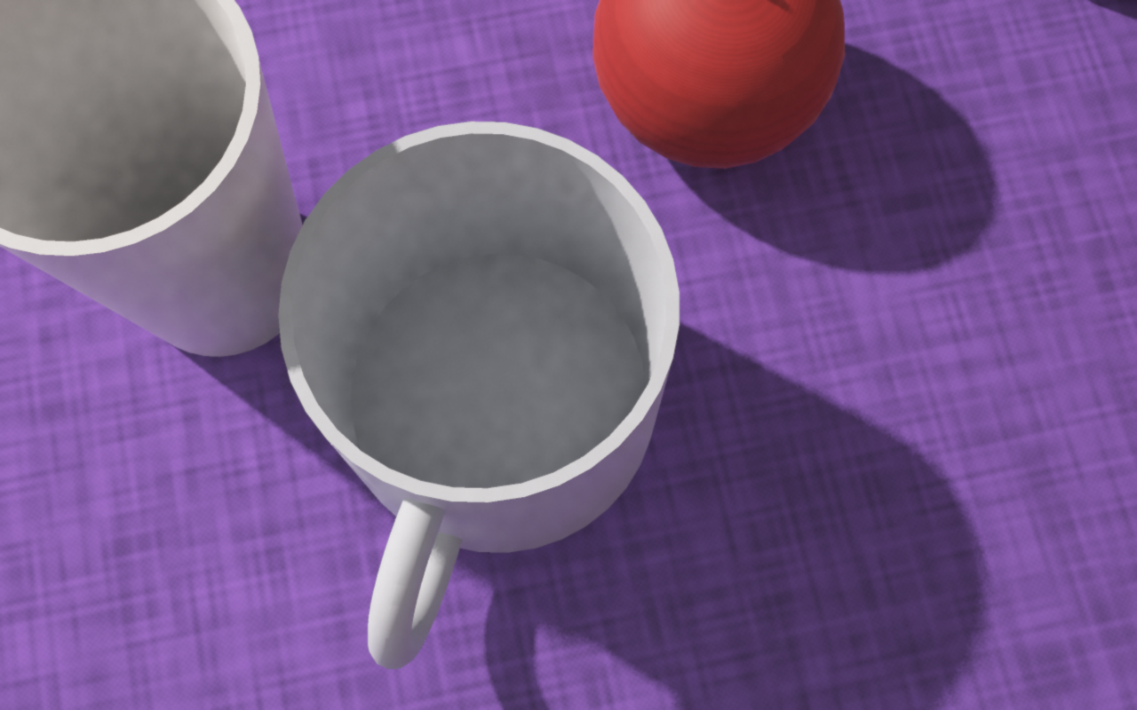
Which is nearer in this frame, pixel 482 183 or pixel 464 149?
pixel 464 149

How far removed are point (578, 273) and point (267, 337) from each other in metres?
0.09

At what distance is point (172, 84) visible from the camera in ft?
1.08

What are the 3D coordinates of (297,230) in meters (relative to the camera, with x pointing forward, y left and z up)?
(0.346, 0.073, 0.034)

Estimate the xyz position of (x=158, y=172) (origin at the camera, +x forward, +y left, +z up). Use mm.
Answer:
(365, 116, 52)

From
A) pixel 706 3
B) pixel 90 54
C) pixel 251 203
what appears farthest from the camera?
pixel 706 3

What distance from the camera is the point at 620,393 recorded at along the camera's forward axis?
0.37 m

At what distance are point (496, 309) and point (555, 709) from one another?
0.11m

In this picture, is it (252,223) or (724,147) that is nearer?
(252,223)

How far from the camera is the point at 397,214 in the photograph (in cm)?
33.1

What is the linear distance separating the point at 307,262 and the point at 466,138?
4.7 cm

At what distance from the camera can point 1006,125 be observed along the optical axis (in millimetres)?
395

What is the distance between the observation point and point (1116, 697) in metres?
0.35

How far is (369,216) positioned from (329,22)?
0.11 metres

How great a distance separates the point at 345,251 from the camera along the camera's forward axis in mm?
321

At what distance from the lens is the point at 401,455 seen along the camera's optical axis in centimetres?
36.2

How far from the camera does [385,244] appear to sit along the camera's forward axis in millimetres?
341

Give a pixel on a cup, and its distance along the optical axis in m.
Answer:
(136, 152), 0.352 m
